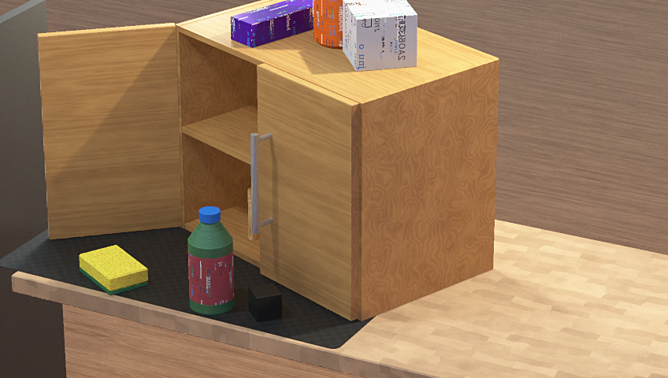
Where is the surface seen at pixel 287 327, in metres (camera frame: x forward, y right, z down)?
(3.241, -0.065, 0.195)

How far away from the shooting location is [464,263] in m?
3.367

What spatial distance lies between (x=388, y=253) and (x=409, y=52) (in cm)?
28.5

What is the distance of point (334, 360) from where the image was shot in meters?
3.181

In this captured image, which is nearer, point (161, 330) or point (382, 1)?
point (382, 1)

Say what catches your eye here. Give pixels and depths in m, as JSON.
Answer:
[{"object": "sponge", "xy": [113, 269], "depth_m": 3.349}]

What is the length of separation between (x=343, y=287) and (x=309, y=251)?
7.9 centimetres

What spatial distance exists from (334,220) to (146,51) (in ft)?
1.383

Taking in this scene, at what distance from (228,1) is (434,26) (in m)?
0.621

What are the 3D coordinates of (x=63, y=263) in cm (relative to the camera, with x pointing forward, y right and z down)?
(343.3, -40.2, 11.0)

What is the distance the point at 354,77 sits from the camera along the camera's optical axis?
321.7 cm

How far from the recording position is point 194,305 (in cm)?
328.5

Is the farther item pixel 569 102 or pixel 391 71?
pixel 569 102

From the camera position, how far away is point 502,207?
532.9 cm

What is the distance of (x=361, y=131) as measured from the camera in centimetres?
314.4

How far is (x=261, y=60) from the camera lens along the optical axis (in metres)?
3.280

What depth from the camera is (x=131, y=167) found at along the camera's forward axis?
3.487m

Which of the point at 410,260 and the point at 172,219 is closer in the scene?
the point at 410,260
